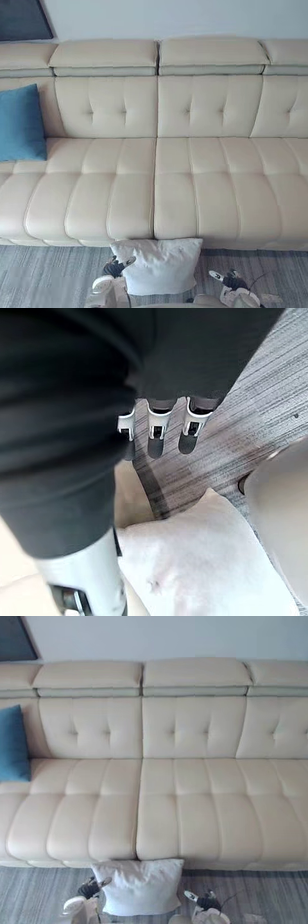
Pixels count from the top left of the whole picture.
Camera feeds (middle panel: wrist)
[request] Which is the more distant of the white cushion at (203,565) and the surface at (290,353)?
a) the surface at (290,353)
b) the white cushion at (203,565)
[reply] a
[request] What's the depth of the surface at (93,390) in this frame?
a) 0.049 m
b) 0.031 m
[reply] a
[request] Between the surface at (255,578) and the surface at (202,578), which is further from where the shot was taken?
a) the surface at (202,578)
b) the surface at (255,578)
[reply] b
[request] Which has the larger depth value, the surface at (152,465) or the surface at (100,473)?
a) the surface at (152,465)
b) the surface at (100,473)
[reply] a
[request] How far into the scene is the surface at (64,568), counting from the camera?
a) 0.031 m
b) 0.064 m
[reply] b
[request] Taking depth into account, what's the distance between the surface at (202,578) and the white cushion at (203,565)?
[reply] 0.020 m
